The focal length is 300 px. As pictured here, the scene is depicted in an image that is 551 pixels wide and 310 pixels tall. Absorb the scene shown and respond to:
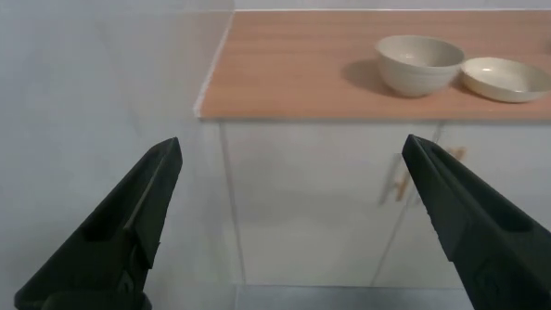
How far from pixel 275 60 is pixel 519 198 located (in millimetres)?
550

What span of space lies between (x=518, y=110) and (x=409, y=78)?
0.597 feet

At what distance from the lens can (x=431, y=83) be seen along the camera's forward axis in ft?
1.62

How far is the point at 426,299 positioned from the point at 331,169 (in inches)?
23.66

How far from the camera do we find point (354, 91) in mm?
533

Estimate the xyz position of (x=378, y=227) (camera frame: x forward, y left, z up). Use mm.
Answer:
(645, -221, -157)

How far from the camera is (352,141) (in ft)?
1.65

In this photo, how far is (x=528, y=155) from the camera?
0.51m

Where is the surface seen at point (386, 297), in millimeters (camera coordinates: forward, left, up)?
(873, -324, -418)

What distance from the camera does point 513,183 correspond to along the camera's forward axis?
0.55 metres

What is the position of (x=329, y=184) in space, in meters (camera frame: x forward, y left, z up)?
(0.566, -0.101, -0.055)

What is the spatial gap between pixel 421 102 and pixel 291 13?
0.50m

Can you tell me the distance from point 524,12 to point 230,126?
35.62 inches

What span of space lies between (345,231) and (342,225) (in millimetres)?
28

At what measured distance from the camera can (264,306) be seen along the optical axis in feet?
2.92

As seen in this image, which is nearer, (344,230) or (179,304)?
(179,304)

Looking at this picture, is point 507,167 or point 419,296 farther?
point 419,296

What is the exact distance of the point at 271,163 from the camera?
53.7 cm

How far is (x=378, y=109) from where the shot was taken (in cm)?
48.3

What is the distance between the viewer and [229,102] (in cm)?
49.8

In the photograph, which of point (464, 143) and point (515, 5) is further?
point (515, 5)
